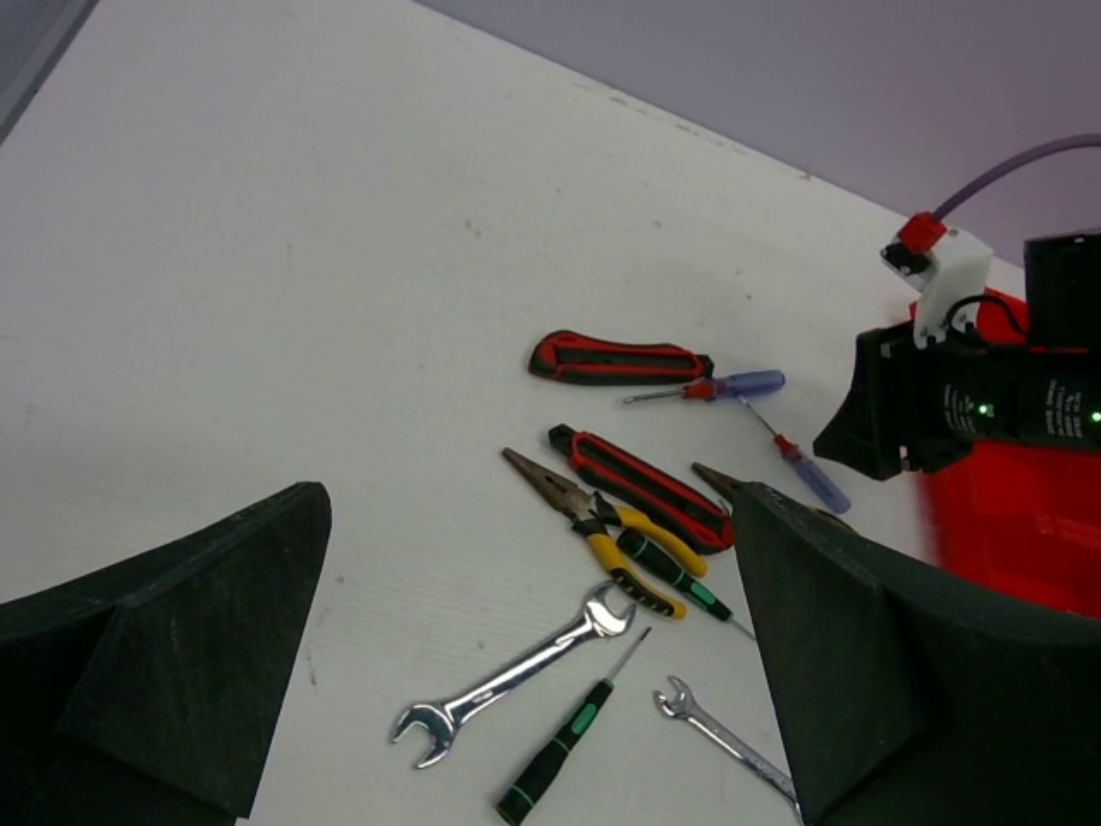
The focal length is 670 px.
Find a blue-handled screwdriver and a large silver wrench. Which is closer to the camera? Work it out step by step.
Blue-handled screwdriver: at (759, 382), depth ≈ 56.3 cm
Large silver wrench: at (441, 718), depth ≈ 37.5 cm
Compare the depths: 37.5 < 56.3
Answer: large silver wrench
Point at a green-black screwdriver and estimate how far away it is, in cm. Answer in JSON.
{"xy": [525, 783], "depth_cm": 37.1}
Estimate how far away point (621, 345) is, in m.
0.517
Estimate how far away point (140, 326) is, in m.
0.403
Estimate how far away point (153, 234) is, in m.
0.429
